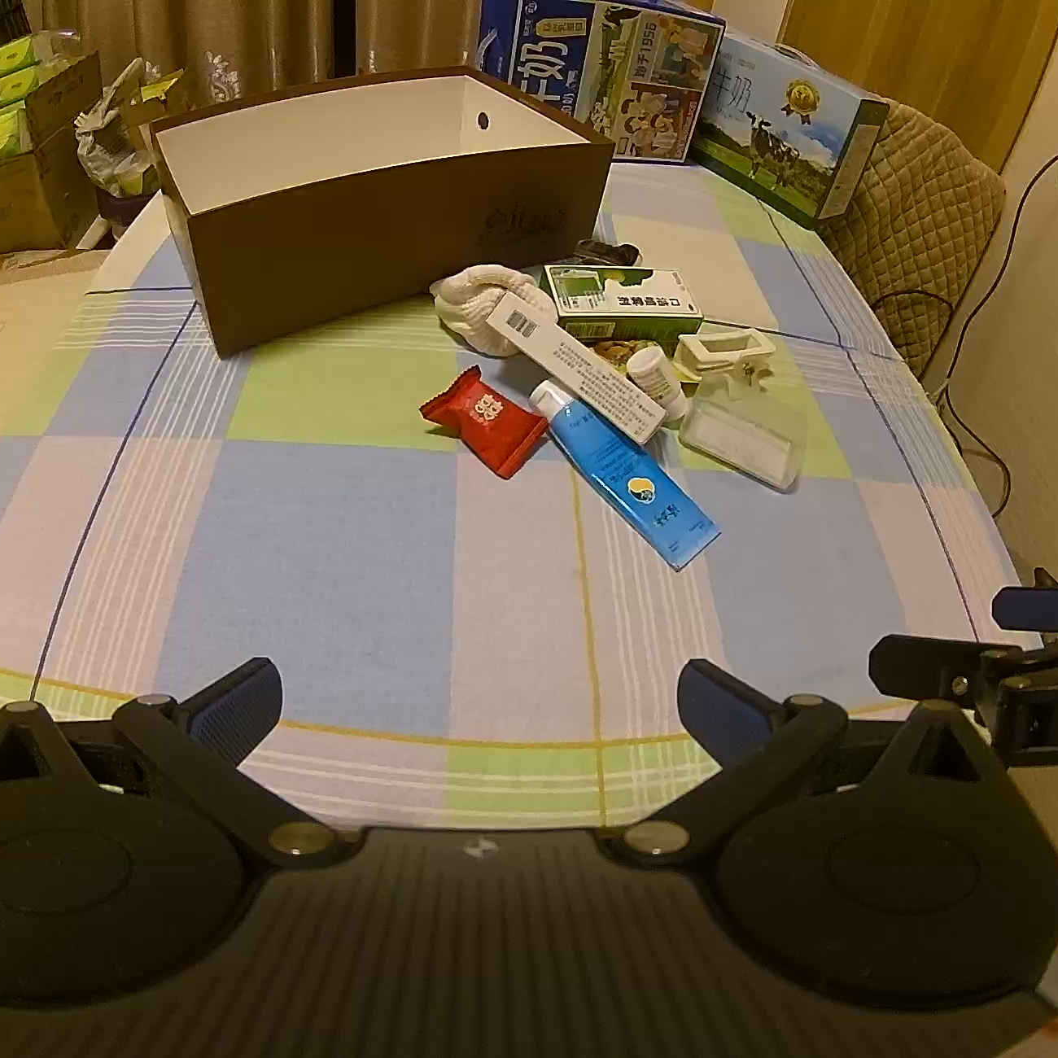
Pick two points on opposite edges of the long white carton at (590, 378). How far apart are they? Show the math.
Actual size ≈ 12.7 cm
Edges: (495, 305), (656, 429)
Apparent size = √((656 - 495)² + (429 - 305)²) = 203 px
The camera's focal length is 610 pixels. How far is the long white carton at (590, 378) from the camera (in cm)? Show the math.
Depth = focal length · actual size / apparent size = 610 · 12.7 / 203 = 38.2 cm
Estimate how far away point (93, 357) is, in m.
0.398
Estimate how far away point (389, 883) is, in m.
0.053
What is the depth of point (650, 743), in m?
0.274
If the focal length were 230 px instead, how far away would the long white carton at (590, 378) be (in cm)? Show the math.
Depth = focal length · actual size / apparent size = 230 · 12.7 / 203 = 14.4 cm
